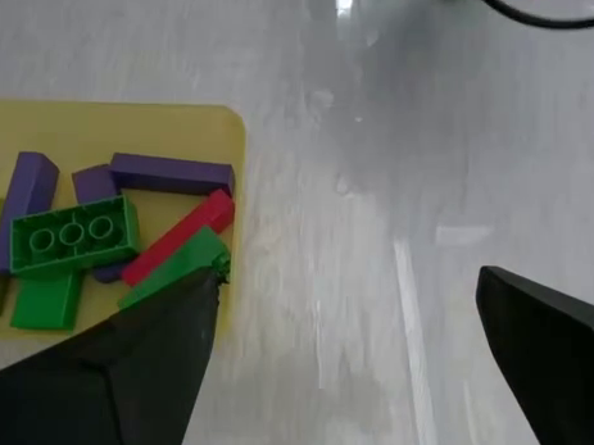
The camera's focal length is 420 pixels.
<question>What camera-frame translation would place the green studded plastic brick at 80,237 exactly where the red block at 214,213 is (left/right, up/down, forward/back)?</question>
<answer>right: 78 mm, up: 14 mm, forward: 7 mm</answer>
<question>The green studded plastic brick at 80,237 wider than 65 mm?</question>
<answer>nope</answer>
